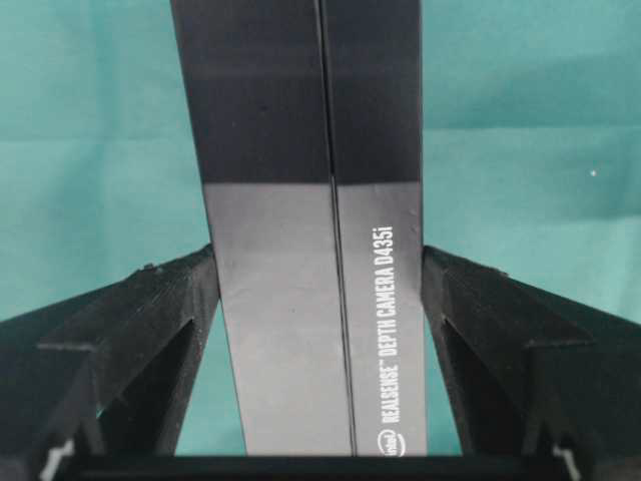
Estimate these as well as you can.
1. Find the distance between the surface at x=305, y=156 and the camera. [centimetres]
roughly 14.7 centimetres
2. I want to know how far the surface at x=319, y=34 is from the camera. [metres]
roughly 0.137 metres
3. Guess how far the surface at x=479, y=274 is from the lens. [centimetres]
roughly 13.1 centimetres
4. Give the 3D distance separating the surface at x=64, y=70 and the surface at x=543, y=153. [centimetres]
roughly 22.0 centimetres
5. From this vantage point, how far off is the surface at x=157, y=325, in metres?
roughly 0.122 metres
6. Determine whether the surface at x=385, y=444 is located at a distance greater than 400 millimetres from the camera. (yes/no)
no
